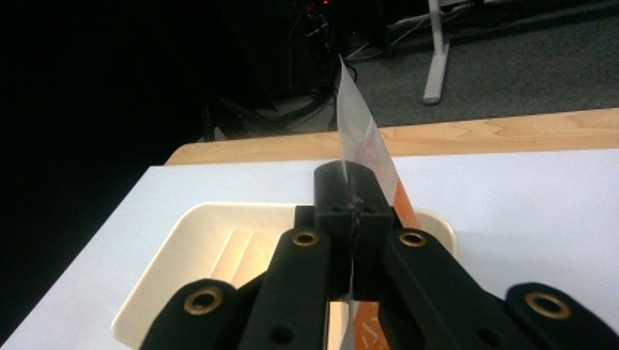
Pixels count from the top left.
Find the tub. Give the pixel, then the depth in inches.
x=175, y=247, 11.2 in

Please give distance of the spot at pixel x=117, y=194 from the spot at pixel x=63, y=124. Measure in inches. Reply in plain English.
That's roughly 11.2 in.

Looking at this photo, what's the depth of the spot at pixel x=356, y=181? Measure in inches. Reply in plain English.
3.8 in or so.

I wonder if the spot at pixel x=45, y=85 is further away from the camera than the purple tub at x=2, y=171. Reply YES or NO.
This image doesn't seem to have a purple tub in it.

